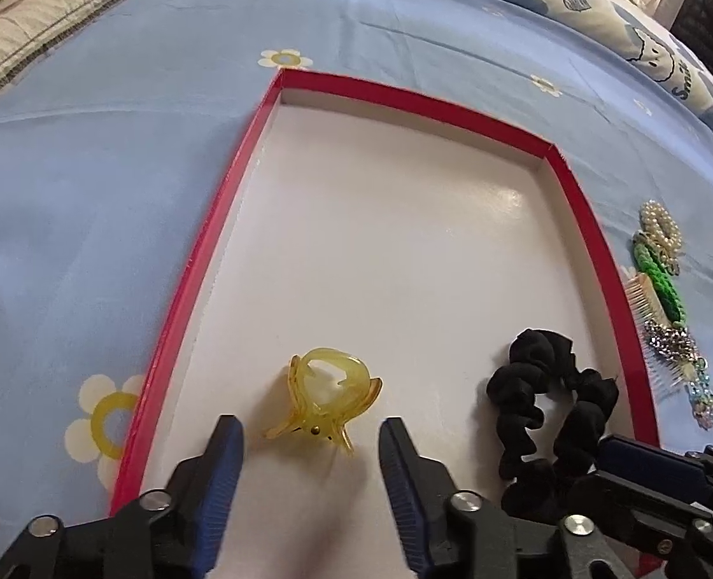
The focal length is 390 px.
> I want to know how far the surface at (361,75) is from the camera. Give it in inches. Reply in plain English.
The estimated depth of the surface at (361,75) from the camera is 11.9 inches.
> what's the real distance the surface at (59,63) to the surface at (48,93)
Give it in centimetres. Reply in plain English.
Between the surface at (59,63) and the surface at (48,93), the distance is 7.1 centimetres.
